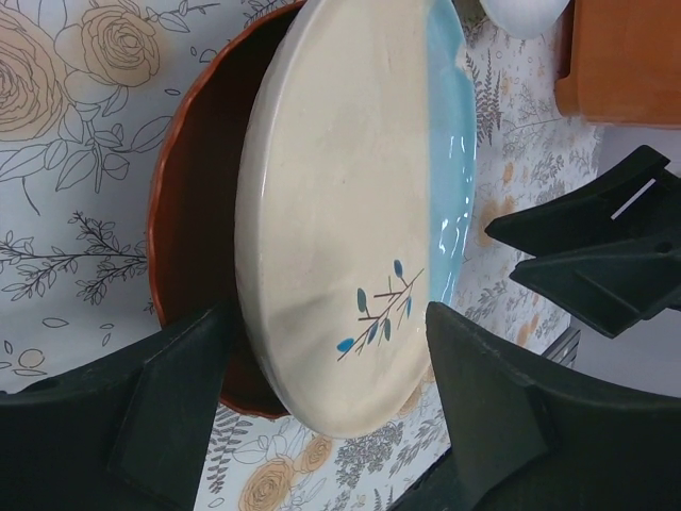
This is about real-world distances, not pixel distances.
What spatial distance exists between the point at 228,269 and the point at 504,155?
0.321 metres

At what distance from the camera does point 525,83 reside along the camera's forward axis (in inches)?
15.22

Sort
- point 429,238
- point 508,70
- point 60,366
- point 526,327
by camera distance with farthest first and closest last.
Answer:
point 526,327, point 508,70, point 429,238, point 60,366

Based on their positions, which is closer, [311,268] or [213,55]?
[311,268]

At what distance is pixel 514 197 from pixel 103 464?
43.1 centimetres

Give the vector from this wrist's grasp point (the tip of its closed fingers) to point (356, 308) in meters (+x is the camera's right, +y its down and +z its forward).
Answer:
(0.012, 0.003, 0.029)

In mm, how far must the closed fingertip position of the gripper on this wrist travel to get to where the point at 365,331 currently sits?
45

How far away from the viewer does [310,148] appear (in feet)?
0.443

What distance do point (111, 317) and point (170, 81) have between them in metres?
0.095

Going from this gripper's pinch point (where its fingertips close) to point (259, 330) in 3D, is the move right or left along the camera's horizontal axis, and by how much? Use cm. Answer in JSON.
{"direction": "left", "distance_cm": 2.0}

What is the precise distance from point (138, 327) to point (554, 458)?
15.6 centimetres

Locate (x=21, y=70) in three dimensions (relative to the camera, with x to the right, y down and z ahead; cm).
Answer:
(-9.6, -5.8, 12.8)

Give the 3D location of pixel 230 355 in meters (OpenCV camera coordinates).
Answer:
(-0.037, 0.035, 0.151)

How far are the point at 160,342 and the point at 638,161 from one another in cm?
31.5

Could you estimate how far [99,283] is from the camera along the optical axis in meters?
0.156

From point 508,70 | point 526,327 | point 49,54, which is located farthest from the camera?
point 526,327

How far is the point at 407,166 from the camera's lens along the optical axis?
0.666 ft

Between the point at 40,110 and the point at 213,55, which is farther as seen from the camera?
the point at 213,55

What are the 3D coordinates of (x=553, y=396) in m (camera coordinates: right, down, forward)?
(0.035, 0.022, 0.066)

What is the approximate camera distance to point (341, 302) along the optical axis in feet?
0.545

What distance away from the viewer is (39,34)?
12.9 centimetres

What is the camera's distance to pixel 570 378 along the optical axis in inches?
3.14

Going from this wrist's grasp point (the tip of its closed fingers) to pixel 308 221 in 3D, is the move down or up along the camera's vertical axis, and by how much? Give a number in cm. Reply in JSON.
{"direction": "up", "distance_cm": 3.0}

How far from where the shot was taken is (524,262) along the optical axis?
0.255 m

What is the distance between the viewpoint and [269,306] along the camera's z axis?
0.125 meters

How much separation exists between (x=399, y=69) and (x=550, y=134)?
1.167 ft

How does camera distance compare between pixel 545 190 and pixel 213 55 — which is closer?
pixel 213 55
